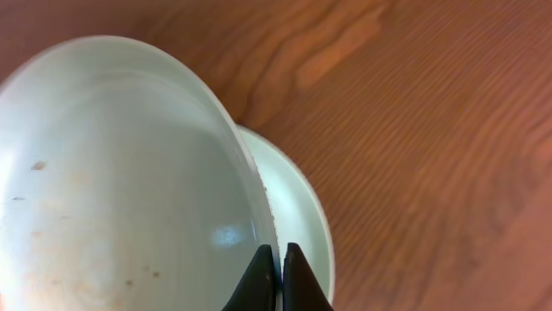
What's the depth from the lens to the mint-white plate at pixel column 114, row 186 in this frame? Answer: 0.133m
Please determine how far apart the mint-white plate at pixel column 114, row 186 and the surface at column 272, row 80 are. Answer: 0.148m
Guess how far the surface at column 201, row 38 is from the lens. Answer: 0.248m
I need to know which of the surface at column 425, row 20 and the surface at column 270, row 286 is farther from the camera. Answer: the surface at column 425, row 20
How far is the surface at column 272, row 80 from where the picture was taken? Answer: 0.244m
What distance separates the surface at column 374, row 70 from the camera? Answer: 0.258m
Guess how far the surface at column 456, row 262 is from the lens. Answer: 0.219m
